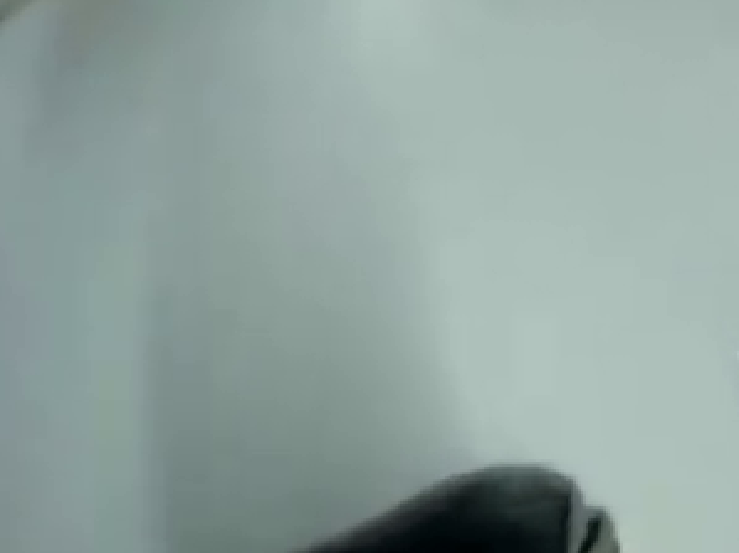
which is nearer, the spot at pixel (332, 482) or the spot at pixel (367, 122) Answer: spot at pixel (332, 482)
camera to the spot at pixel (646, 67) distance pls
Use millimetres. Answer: 202
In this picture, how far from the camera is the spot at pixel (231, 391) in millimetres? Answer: 148
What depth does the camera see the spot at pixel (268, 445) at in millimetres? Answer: 138
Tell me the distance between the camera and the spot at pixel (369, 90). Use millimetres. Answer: 206
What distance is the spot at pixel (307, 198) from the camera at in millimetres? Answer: 180
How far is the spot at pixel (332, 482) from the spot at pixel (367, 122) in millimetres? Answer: 130
